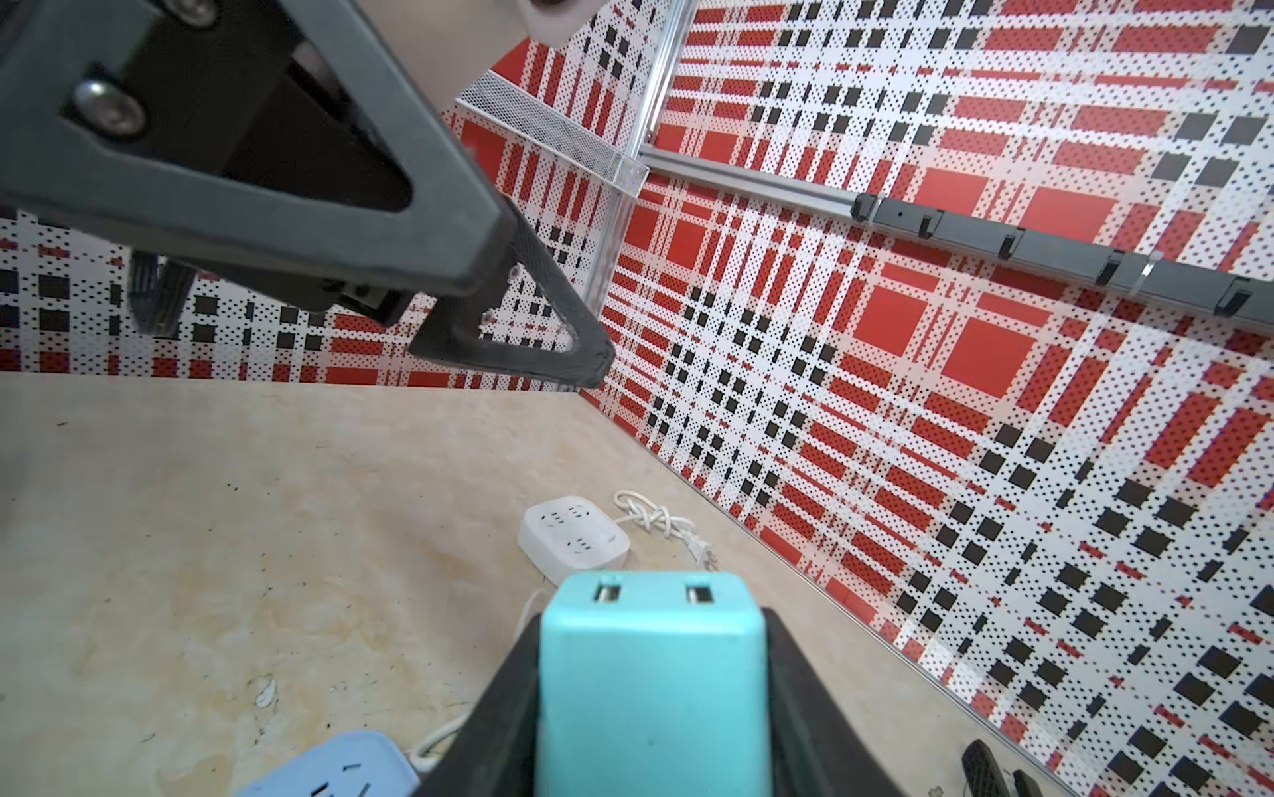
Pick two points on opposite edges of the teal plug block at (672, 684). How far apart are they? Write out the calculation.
Physical span: about 3.8 cm
Opposite edges: (540, 684), (767, 684)
Span in the image = 767 - 540 = 227 px
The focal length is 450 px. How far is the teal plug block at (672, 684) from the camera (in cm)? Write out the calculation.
Distance = focal length * physical span / span in the image = 450 * 3.8 / 227 = 7.5 cm
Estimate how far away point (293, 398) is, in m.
0.54
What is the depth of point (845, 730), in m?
0.07
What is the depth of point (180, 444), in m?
0.41
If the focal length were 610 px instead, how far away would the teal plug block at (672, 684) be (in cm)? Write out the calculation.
Distance = focal length * physical span / span in the image = 610 * 3.8 / 227 = 10.2 cm
